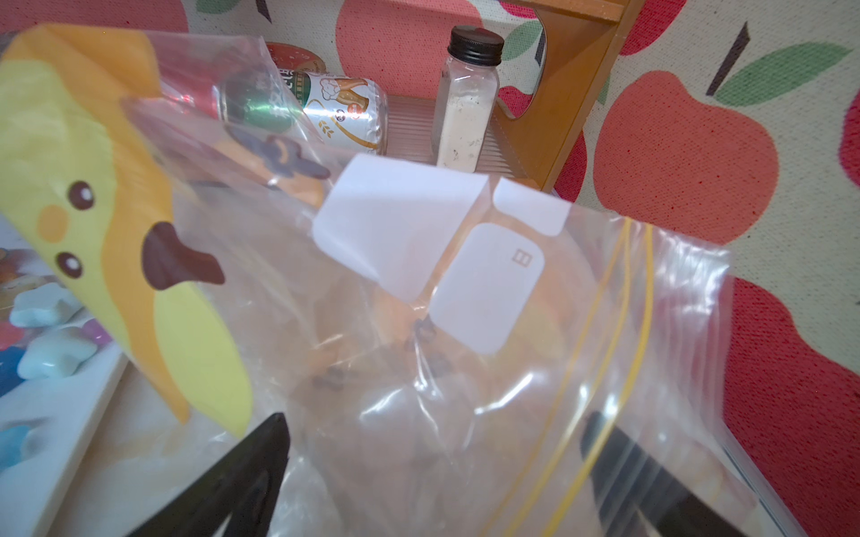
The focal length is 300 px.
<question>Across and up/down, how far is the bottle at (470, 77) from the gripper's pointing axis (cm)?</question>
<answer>Move 2.8 centimetres to the right and 10.2 centimetres up.</answer>
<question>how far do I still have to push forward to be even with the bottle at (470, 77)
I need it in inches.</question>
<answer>Approximately 8.2 inches.</answer>
